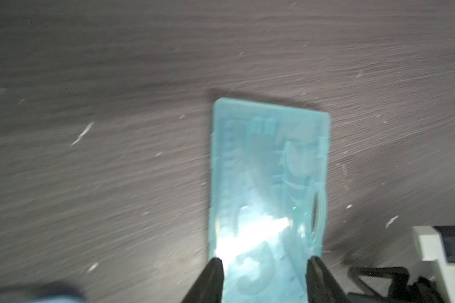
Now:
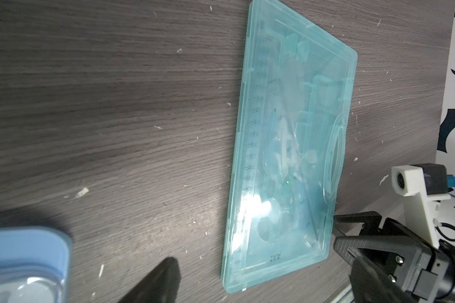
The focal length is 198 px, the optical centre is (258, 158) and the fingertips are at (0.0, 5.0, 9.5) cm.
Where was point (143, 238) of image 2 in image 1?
[138, 297]
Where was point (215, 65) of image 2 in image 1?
[189, 157]
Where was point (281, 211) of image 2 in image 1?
[261, 268]
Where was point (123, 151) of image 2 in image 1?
[120, 234]
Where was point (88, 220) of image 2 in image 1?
[98, 286]
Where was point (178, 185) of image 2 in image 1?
[164, 254]
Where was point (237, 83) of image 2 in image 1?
[208, 166]
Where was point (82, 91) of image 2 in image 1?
[90, 198]
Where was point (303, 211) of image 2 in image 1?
[285, 267]
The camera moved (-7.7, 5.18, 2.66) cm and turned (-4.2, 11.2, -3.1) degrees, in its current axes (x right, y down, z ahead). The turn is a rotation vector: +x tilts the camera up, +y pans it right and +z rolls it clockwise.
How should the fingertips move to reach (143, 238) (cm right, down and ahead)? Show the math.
Same point in image 1: (138, 297)
Lens distortion: small
Without the rotation = (138, 297) rotated by (4.2, -11.2, 3.1) degrees = (77, 287)
Disparity in x = 77 - 143 = -66 px
Pixels from centre = 77 - 258 = -181 px
Depth = (focal length * move right - pixels from centre * move ahead) / disparity = (198 * (-7.7) - (-181) * 2.66) / (-66) = (-1524.6 - (-481.46)) / (-66) = -1043.14 / (-66) = 15.8 cm
Right of the camera ~ -9.3 cm
Down from the camera ~ 6.0 cm
From the fingertips = (right, down, depth) - fingertips = (-9.3, 6.0, 15.8) - (0.0, 5.0, 9.5) = (-9.3, 1.0, 6.3) cm
Between the fingers? no
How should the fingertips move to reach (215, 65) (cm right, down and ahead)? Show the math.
Same point in image 1: (189, 157)
Lens distortion: small
Without the rotation = (189, 157) rotated by (4.2, -11.2, 3.1) degrees = (142, 136)
Disparity in x = 142 - 215 = -73 px
Pixels from centre = 142 - 258 = -116 px
Depth = (focal length * move right - pixels from centre * move ahead) / disparity = (198 * (-7.7) - (-116) * 2.66) / (-73) = (-1524.6 - (-308.56)) / (-73) = -1216.04 / (-73) = 16.7 cm
Right of the camera ~ -3.6 cm
Down from the camera ~ -7.3 cm
From the fingertips = (right, down, depth) - fingertips = (-3.6, -7.3, 16.7) - (0.0, 5.0, 9.5) = (-3.6, -12.3, 7.2) cm
Between the fingers? no
